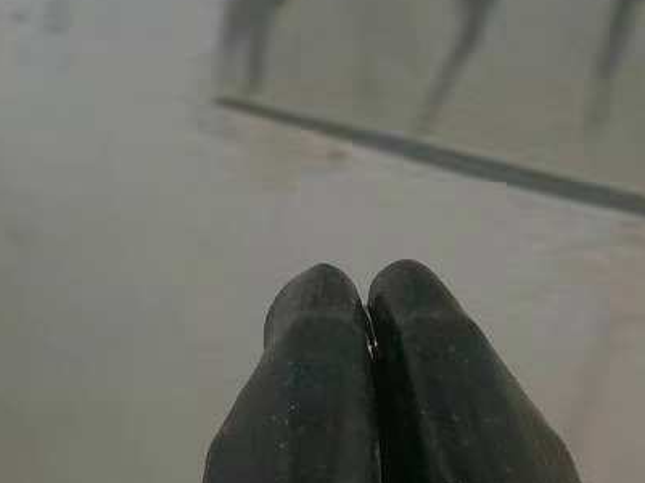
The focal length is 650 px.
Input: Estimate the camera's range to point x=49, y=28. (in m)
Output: Depth: 0.472 meters.
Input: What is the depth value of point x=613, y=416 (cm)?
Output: Maybe 36.3 centimeters.
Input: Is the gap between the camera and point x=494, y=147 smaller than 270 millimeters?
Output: no
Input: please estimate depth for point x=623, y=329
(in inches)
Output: I'd estimate 13.7 inches.
